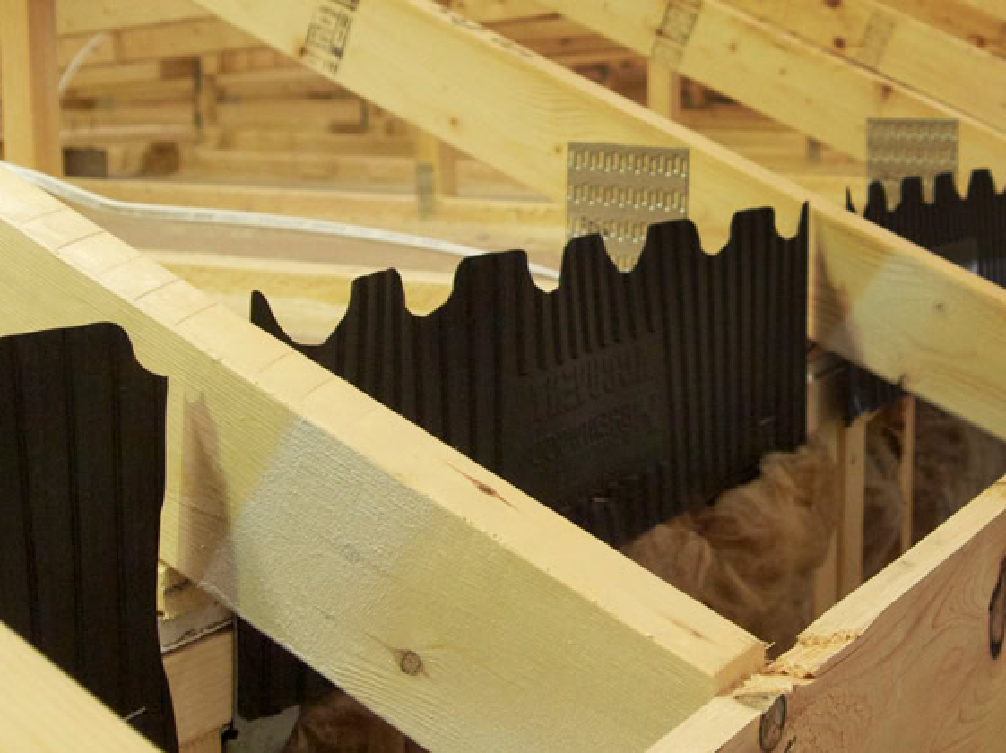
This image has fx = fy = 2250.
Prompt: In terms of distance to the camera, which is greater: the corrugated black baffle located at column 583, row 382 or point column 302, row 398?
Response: Farther: the corrugated black baffle located at column 583, row 382

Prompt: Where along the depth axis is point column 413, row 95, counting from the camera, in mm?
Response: Around 2123 mm.

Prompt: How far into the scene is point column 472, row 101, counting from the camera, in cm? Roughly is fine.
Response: Maybe 210 cm.

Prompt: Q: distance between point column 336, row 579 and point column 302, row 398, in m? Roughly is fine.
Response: 0.11 m

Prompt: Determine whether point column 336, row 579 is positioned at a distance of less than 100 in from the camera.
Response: Yes.

